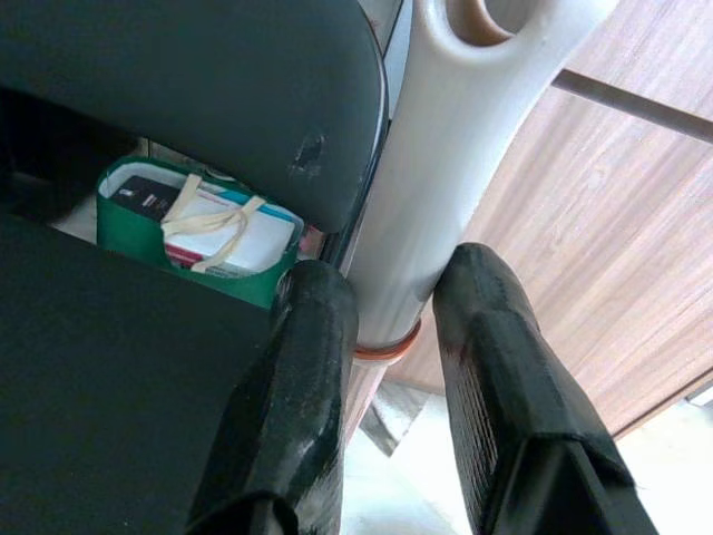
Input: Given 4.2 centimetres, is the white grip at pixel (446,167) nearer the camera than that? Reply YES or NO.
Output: NO
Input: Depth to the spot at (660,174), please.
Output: Approximately 56.3 centimetres
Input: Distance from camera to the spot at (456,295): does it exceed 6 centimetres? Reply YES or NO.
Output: YES
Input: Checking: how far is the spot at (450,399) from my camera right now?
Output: Approximately 8.4 centimetres
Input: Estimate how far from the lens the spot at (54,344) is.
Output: Approximately 40.3 centimetres
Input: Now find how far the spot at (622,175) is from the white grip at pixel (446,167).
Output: Approximately 58.8 centimetres
